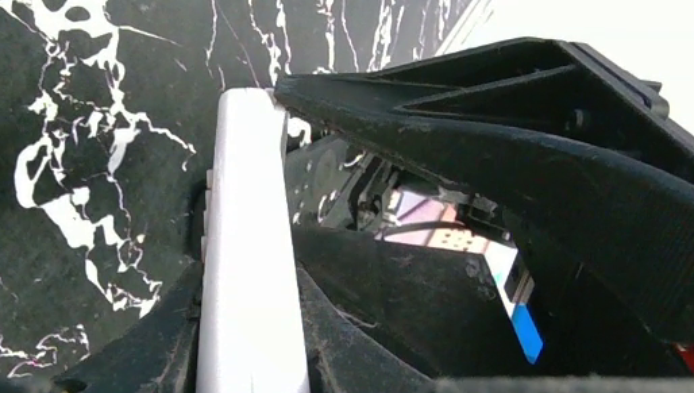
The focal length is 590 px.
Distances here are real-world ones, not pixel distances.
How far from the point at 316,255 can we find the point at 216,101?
9.4cm

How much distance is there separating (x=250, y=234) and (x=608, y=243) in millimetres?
64

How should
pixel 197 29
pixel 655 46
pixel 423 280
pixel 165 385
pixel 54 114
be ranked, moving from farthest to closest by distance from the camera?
pixel 655 46 > pixel 197 29 > pixel 423 280 > pixel 54 114 > pixel 165 385

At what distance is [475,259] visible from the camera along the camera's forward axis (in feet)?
0.665

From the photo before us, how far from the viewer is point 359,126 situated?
150 mm

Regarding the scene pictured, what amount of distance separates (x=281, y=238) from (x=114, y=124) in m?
0.109

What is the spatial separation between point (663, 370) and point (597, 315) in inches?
0.98

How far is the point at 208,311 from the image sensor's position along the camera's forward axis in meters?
0.093

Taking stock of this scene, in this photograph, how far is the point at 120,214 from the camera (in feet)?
0.684

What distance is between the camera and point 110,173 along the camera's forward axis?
19.6 centimetres

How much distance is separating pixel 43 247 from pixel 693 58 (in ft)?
2.318

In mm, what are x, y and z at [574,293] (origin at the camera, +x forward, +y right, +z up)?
(156, 56, -25)

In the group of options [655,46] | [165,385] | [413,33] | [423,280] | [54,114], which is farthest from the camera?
[655,46]

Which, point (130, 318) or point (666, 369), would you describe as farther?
point (130, 318)

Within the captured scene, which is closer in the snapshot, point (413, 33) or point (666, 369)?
point (666, 369)

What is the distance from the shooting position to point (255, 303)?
0.094 m

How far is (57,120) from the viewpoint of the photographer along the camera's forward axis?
0.544ft

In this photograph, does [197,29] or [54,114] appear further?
[197,29]

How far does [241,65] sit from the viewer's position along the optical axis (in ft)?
0.837

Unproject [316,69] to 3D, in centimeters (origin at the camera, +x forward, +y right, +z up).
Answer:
(33.2, -1.8, 7.2)

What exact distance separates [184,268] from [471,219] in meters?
0.304

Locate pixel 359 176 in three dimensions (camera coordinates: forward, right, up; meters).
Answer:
(0.461, 0.008, 0.016)

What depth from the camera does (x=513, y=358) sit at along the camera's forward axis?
0.166m
